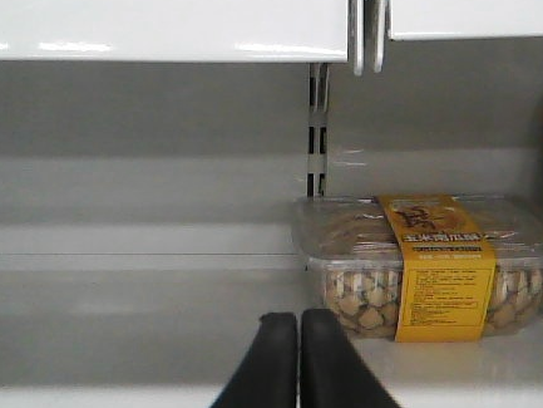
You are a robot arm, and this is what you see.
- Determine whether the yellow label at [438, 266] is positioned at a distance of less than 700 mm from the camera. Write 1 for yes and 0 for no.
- 1
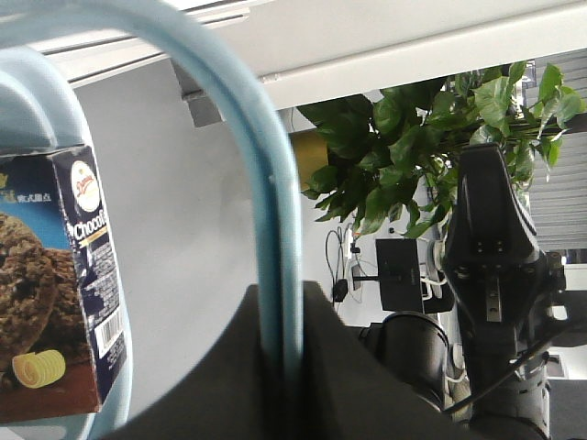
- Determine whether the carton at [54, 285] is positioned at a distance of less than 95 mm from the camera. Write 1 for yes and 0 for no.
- 0
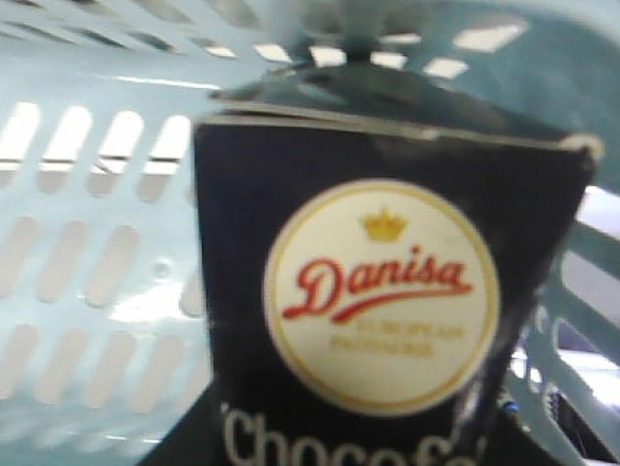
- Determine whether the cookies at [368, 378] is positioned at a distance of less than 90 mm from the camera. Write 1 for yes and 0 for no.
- 1
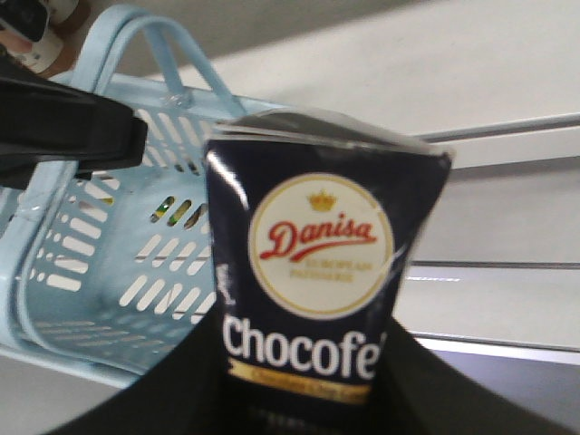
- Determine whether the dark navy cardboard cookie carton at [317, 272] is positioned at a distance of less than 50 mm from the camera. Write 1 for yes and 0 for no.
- 0
